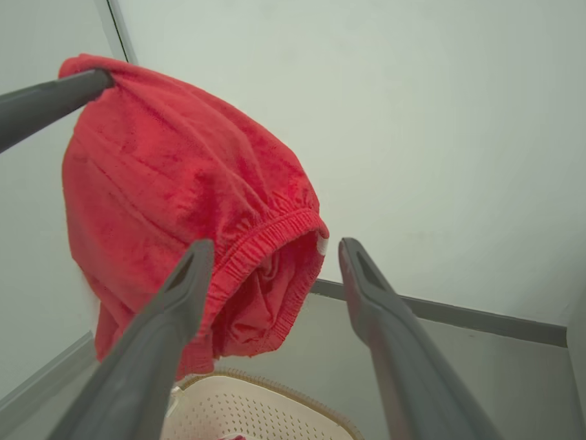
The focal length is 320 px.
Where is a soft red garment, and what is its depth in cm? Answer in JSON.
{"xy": [180, 175], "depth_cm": 15.6}
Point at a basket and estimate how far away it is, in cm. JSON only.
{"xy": [229, 404], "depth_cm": 51.2}
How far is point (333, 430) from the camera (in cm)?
41.7
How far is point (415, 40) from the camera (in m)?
0.456
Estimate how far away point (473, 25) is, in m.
0.416
